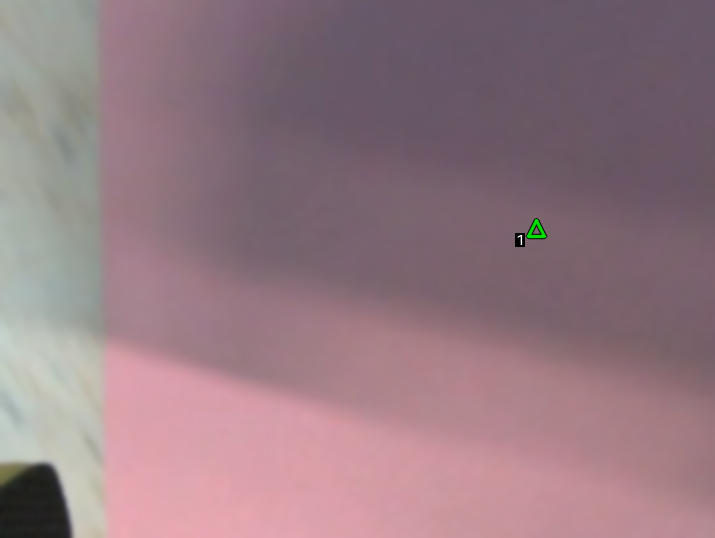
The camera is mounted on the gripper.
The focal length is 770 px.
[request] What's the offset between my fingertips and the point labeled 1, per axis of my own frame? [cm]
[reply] 1 right, 3 up, 2 forward
